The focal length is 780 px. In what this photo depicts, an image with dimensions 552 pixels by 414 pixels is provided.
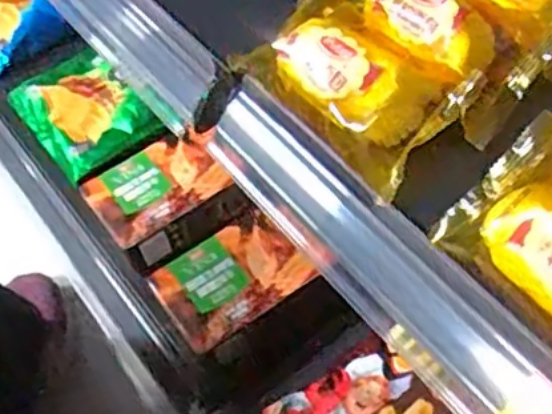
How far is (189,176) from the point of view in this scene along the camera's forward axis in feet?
2.409

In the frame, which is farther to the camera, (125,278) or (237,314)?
(125,278)

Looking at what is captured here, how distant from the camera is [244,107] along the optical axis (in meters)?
0.419

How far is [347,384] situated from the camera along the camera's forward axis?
59.5 centimetres

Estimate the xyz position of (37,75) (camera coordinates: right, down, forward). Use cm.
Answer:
(-27.1, -15.1, 91.1)

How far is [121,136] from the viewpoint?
810 millimetres

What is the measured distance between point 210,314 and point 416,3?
0.352 m

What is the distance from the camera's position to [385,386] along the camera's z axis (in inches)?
23.12

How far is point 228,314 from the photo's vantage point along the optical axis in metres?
0.648

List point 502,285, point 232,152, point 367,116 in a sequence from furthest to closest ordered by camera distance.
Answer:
point 232,152, point 367,116, point 502,285

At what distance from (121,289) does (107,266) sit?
0.027m

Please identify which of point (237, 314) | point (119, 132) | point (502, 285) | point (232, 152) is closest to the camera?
point (502, 285)

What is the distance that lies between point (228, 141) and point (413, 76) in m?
0.116

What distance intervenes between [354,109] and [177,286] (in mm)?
347

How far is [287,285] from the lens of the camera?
0.655 m

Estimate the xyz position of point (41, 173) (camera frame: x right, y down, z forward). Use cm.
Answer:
(-23.8, -3.5, 82.0)

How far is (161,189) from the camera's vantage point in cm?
72.6

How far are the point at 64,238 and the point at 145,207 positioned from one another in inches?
3.94

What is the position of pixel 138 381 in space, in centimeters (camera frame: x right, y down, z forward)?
(-13.1, 16.7, 77.6)

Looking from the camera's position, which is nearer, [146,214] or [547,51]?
[547,51]

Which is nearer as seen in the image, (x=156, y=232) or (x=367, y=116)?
(x=367, y=116)

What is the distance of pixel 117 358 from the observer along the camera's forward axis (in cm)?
78.6

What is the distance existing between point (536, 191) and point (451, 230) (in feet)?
0.139
